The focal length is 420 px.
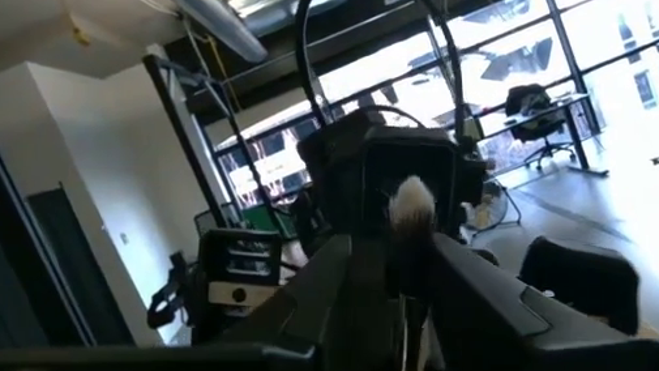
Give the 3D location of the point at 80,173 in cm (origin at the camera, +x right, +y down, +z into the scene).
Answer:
(-208.2, -10.4, 366.1)

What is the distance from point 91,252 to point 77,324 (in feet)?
10.89

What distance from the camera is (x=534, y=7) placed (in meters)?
4.39

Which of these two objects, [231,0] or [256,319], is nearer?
[256,319]

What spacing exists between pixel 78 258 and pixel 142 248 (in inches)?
28.10

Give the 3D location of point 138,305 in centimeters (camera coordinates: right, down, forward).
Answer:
(-161.7, 101.8, 370.6)

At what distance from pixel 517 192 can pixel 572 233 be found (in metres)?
1.49

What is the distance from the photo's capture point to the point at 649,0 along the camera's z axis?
406.6 cm

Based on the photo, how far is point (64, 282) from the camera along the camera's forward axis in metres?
0.56

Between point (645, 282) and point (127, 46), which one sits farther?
point (127, 46)

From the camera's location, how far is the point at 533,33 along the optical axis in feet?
14.55

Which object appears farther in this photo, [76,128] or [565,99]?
[565,99]

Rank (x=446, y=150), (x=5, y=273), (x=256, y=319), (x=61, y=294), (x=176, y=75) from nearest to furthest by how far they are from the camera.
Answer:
(x=256, y=319) < (x=446, y=150) < (x=61, y=294) < (x=176, y=75) < (x=5, y=273)

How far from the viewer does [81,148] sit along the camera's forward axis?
3789mm

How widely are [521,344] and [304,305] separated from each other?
3.3 cm

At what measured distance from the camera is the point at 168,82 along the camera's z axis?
1.79m

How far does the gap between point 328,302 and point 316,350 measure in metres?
0.01

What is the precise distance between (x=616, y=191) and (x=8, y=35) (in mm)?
5039

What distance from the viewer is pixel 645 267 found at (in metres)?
2.26

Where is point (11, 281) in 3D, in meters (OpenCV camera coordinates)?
(-1.970, 0.596, 2.731)

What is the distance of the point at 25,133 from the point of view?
141.34 inches

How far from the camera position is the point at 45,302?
0.54 metres

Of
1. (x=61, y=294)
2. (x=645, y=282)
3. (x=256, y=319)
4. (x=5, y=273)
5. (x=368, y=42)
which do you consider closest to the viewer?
(x=256, y=319)
